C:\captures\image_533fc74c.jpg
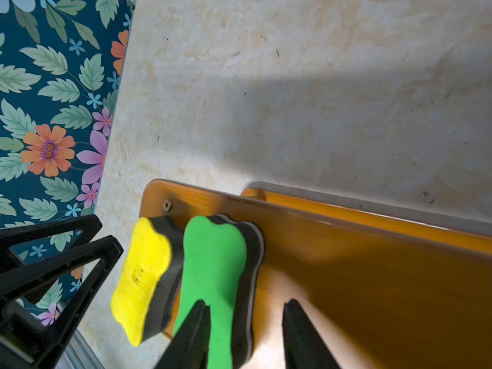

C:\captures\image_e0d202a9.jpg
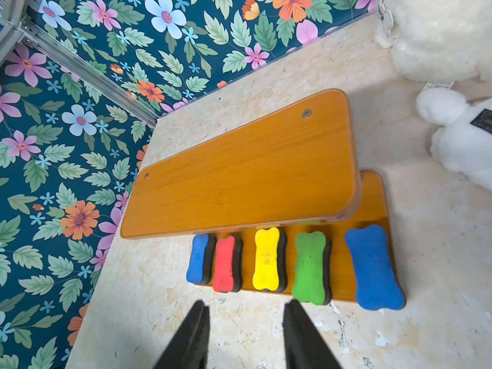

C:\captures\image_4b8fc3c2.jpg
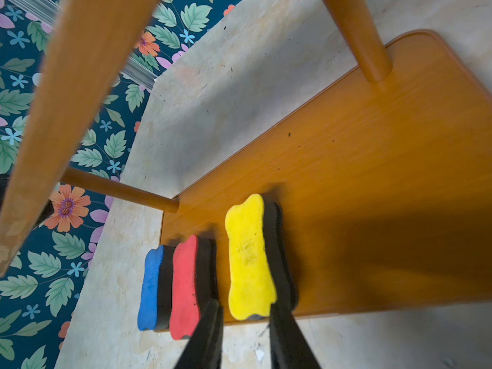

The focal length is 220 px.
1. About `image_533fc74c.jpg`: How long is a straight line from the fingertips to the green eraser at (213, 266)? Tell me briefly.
About 0.023 metres.
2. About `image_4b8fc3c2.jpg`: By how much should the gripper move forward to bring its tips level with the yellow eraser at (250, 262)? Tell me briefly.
Close to 0.041 metres.
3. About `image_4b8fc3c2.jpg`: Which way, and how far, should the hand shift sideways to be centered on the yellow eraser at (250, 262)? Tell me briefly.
0.007 metres right, more or less.
